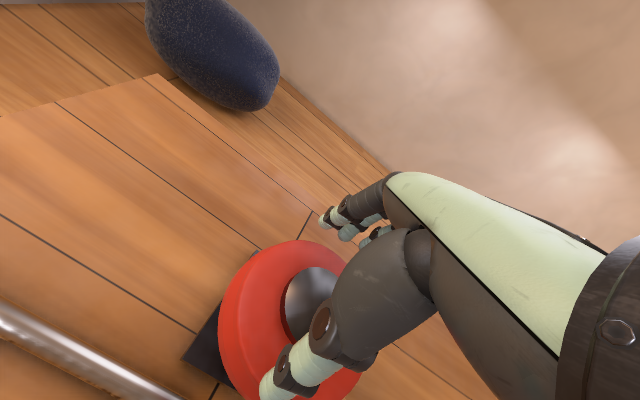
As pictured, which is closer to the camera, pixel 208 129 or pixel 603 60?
pixel 208 129

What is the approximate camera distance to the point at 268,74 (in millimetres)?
1326

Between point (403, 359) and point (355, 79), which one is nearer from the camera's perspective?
point (403, 359)

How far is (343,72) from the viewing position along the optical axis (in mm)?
1830

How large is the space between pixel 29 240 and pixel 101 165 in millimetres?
82

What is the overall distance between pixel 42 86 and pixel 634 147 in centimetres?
314.0

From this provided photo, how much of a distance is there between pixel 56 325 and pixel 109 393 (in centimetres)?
6.0

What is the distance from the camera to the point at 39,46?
39.92 inches

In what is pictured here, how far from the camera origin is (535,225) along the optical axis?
0.190ft

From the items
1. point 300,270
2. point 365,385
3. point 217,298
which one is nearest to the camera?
point 300,270

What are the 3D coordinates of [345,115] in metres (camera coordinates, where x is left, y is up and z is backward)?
(-0.214, 0.709, -2.027)

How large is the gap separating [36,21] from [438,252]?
5.935ft

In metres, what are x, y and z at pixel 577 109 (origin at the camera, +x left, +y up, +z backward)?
(-1.615, 0.568, -1.517)

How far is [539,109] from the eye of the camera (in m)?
1.579

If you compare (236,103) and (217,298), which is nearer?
(217,298)

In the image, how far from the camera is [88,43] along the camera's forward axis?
1.152m

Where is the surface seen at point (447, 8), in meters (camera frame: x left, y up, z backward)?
(-0.755, 1.133, -1.431)

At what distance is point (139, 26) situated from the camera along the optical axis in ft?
4.580

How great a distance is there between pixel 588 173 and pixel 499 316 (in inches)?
98.61

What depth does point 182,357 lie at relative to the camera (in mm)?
184

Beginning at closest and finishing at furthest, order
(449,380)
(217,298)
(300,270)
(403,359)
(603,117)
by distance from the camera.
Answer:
(300,270) < (217,298) < (403,359) < (449,380) < (603,117)

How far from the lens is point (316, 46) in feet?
5.847

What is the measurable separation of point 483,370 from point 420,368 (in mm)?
341
